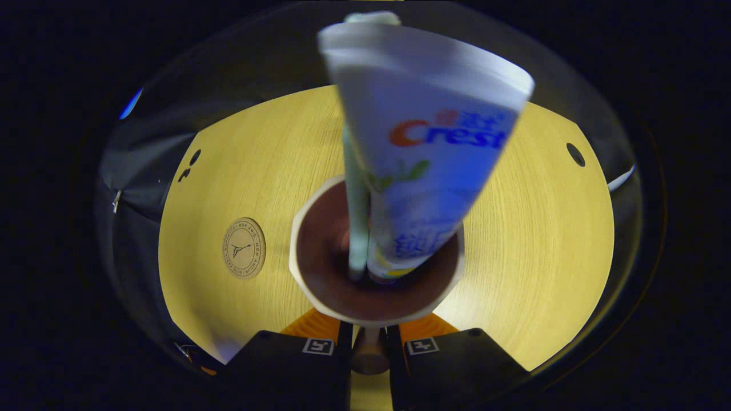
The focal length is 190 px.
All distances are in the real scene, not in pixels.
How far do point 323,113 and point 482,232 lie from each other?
0.28m

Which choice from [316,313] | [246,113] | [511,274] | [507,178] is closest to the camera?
[316,313]

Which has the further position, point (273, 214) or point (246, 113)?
point (246, 113)

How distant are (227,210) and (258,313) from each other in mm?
177

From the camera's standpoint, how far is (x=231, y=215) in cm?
22.0

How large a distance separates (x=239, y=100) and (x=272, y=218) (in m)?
0.35

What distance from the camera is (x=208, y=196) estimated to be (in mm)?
248

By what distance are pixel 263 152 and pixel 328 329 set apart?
0.28 m

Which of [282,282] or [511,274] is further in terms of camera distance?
[282,282]

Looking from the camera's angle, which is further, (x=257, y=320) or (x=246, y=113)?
(x=246, y=113)

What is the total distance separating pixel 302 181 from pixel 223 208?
0.514 ft

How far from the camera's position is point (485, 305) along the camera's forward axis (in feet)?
0.43

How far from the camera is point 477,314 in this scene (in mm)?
131

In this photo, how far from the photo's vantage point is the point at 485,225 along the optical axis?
156 millimetres

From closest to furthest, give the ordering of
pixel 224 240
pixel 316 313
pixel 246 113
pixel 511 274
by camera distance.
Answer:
pixel 316 313 < pixel 511 274 < pixel 224 240 < pixel 246 113

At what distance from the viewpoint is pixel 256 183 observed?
226mm

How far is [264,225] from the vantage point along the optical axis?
20.3 centimetres

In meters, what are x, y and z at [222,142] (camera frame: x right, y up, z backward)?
(-0.322, 0.172, -0.291)

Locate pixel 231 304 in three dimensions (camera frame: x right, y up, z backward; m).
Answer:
(-0.199, -0.158, -0.181)

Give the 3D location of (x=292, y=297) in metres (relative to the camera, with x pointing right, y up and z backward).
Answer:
(-0.081, -0.110, -0.171)

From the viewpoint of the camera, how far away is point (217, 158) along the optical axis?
27.6 cm

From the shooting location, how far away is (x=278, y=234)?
0.20 metres

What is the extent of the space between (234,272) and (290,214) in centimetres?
13.2
